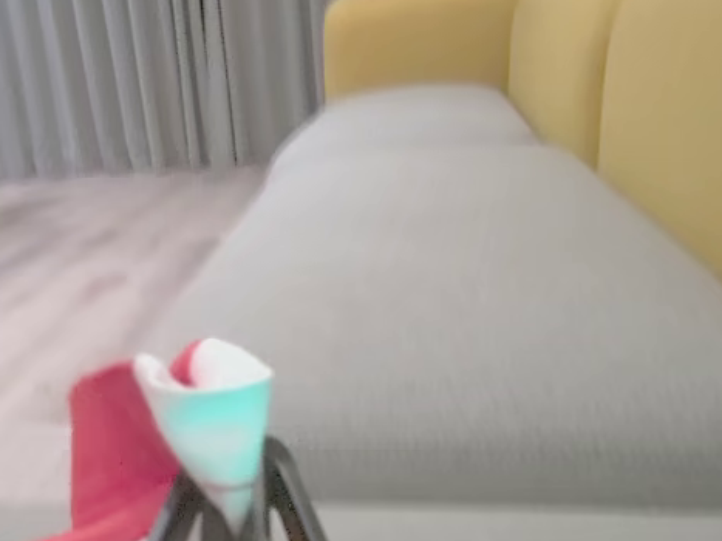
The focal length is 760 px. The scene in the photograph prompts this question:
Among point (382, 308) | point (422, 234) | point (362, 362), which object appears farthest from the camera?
point (422, 234)

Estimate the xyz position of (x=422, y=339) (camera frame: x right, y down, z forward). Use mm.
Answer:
(47, 54, 605)

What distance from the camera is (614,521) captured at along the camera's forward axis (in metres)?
0.375

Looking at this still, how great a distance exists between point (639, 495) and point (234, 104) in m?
3.315

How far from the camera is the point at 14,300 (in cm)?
189.1

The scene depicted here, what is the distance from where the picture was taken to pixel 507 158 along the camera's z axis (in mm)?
1342

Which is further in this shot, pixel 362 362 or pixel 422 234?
pixel 422 234

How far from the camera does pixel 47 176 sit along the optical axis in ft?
12.183

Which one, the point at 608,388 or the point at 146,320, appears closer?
the point at 608,388

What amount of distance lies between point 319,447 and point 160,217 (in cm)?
231.5

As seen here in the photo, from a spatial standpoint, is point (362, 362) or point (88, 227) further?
point (88, 227)

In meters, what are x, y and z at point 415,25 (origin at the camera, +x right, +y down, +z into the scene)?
(0.157, -0.769, 2.657)

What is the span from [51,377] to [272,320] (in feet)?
3.138

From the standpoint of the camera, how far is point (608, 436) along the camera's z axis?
510 millimetres

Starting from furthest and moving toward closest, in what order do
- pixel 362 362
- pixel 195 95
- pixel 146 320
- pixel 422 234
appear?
pixel 195 95 → pixel 146 320 → pixel 422 234 → pixel 362 362

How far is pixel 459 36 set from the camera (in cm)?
263.4

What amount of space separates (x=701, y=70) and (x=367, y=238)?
446mm

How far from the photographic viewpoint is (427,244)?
0.831m

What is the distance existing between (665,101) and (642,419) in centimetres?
71.1

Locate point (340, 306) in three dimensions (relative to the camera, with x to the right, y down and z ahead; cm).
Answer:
(-1.8, 3.2, 66.8)

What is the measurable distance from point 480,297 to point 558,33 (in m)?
1.253

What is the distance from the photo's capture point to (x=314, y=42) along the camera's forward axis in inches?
138.98

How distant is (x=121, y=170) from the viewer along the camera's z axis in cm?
370.6
